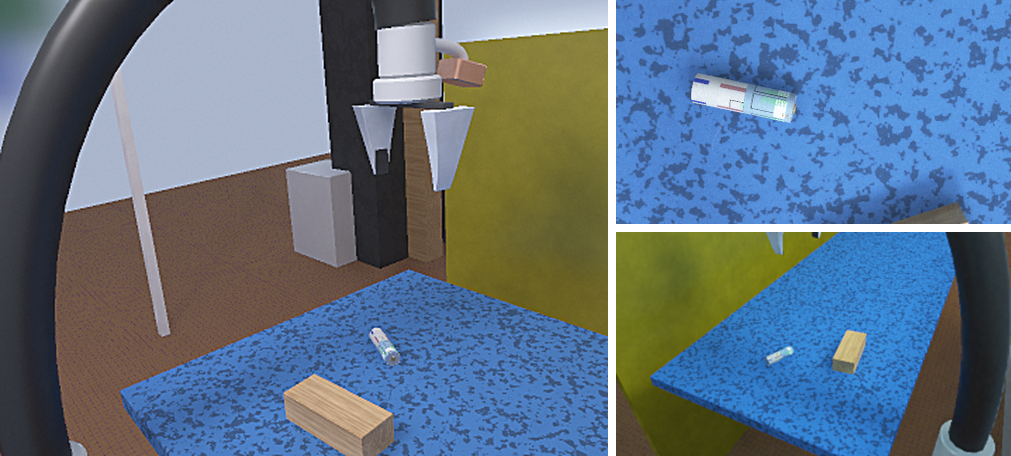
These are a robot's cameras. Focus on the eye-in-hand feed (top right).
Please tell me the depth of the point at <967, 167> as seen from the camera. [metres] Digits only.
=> 0.363
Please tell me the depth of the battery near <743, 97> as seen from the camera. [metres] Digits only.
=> 0.340
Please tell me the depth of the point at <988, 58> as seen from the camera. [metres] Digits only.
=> 0.343
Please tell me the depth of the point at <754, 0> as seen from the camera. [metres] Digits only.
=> 0.345
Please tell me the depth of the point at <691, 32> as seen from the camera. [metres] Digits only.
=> 0.353
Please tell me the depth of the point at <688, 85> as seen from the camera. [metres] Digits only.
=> 0.362
